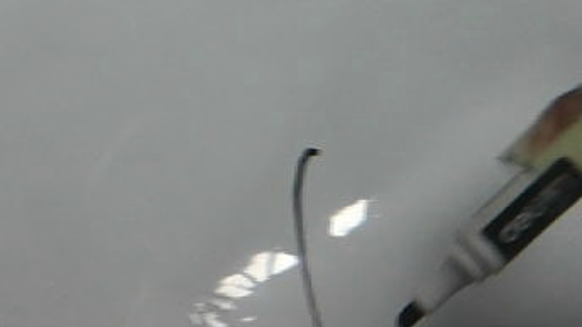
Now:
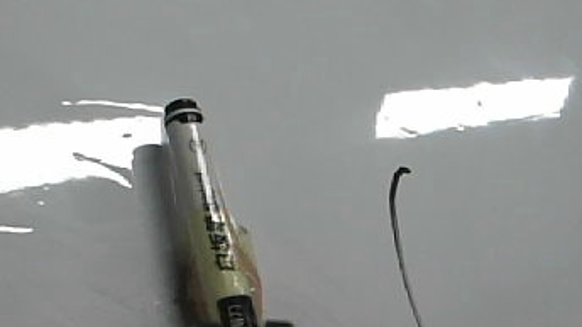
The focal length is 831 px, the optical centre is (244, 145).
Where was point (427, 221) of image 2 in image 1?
[334, 211]
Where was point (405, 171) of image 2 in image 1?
[310, 152]
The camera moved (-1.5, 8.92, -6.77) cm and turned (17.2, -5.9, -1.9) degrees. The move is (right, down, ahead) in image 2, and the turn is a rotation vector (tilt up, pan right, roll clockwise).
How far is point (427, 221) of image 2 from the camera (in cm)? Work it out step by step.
In image 1: (334, 211)
Lens distortion: small
Without the rotation = (334, 211) rotated by (-17.2, 5.9, 1.9) degrees = (426, 485)
Disparity in y = 485 - 221 = 264 px
Pixels from centre = 485 - 145 = 340 px
Depth = (focal length * move down - pixels from centre * move ahead) / disparity = (831 * 8.92 - 340 * (-6.77)) / 264 = (7412.52 - (-2301.8)) / 264 = 9714.32 / 264 = 36.8 cm
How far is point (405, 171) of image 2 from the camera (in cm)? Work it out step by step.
In image 1: (310, 152)
Lens distortion: small
Without the rotation = (310, 152) rotated by (-17.2, 5.9, 1.9) degrees = (399, 416)
Disparity in y = 416 - 171 = 245 px
Pixels from centre = 416 - 145 = 271 px
Depth = (focal length * move down - pixels from centre * move ahead) / disparity = (831 * 8.92 - 271 * (-6.77)) / 245 = (7412.52 - (-1834.67)) / 245 = 9247.19 / 245 = 37.7 cm
